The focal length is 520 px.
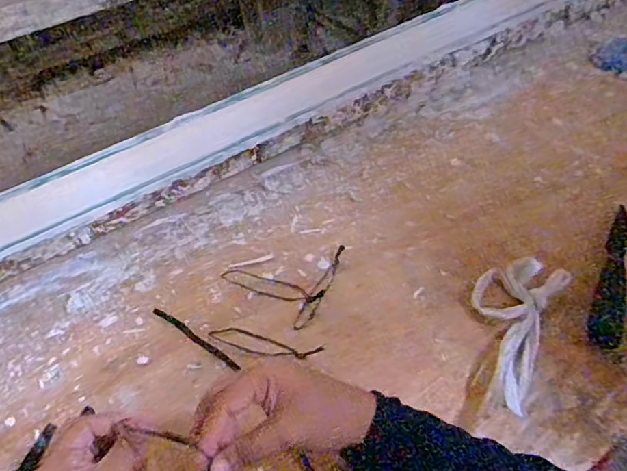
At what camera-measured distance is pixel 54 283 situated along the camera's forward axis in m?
0.569

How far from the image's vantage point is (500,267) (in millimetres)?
560

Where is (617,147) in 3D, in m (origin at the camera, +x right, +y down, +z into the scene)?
(0.385, -0.112, 0.689)

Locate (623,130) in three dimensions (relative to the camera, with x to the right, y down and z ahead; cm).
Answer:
(41.0, -13.9, 71.9)

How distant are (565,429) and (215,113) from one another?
0.541 meters

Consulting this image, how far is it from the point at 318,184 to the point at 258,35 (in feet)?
6.501

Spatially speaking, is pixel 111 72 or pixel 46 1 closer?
pixel 46 1

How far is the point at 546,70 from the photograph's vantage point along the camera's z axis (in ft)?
2.721

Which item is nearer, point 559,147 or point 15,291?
point 15,291

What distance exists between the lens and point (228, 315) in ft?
1.740

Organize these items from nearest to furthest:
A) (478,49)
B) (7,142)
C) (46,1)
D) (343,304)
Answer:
(343,304) → (478,49) → (46,1) → (7,142)

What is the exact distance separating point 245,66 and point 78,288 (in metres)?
2.139

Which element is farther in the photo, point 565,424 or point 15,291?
point 15,291

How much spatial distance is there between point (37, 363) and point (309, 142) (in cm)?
42.8

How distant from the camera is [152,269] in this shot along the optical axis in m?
0.579

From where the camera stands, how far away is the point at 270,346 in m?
0.507

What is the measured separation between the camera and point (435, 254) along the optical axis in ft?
1.913

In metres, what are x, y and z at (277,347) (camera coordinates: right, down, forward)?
(-0.036, 0.110, 0.507)

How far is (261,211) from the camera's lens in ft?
2.084

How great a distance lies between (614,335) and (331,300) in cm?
26.8

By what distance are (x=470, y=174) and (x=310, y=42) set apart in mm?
1891

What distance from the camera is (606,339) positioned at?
0.506 m

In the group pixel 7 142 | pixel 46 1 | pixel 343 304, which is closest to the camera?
pixel 343 304
